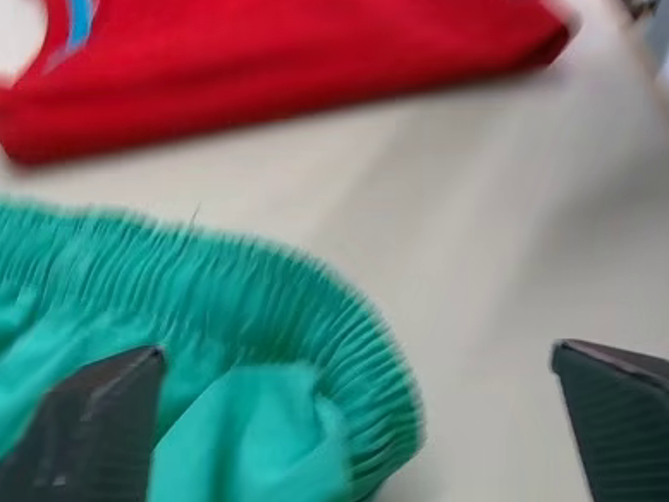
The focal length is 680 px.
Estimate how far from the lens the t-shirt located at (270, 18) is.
28.1 cm
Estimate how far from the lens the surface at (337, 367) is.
13.5 cm
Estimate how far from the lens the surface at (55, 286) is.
15.3 cm
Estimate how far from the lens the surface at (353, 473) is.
12.3 cm
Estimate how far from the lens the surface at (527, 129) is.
27.2 cm
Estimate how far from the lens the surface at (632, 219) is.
23.4 cm
